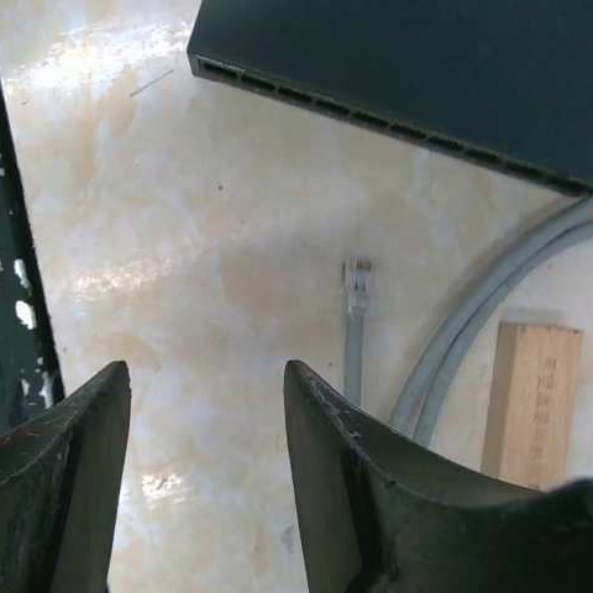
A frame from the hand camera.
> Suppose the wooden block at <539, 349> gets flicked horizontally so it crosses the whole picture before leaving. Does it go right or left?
left
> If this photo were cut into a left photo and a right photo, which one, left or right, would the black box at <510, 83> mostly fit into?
right
